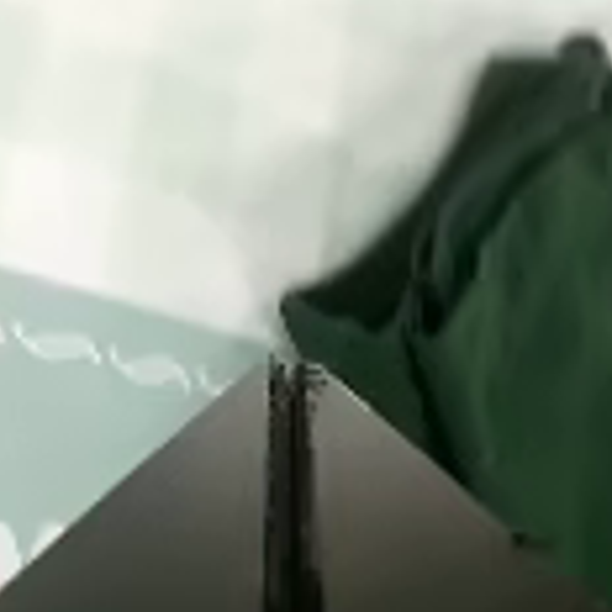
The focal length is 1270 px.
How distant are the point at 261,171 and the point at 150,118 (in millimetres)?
46

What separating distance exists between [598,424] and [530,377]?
40mm

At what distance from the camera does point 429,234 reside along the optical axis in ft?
1.51

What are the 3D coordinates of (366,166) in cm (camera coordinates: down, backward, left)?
(-5.1, -45.9, -2.2)

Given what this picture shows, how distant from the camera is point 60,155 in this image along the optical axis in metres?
0.39

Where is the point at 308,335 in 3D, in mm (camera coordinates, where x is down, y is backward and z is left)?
(10, -437, -1)

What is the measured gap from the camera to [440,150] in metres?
0.48

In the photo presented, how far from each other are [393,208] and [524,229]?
5.1cm

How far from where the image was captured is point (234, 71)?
42.4cm

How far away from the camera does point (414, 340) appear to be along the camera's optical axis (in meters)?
0.44

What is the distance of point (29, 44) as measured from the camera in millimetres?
381

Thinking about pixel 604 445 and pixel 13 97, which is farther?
pixel 604 445

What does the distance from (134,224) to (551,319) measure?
0.17 m

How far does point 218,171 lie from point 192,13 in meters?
0.05

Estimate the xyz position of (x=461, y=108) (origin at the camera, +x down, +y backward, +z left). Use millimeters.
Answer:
(-76, -485, -60)

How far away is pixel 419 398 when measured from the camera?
1.497 ft

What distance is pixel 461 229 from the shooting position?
0.47m

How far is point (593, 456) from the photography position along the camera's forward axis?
19.61 inches
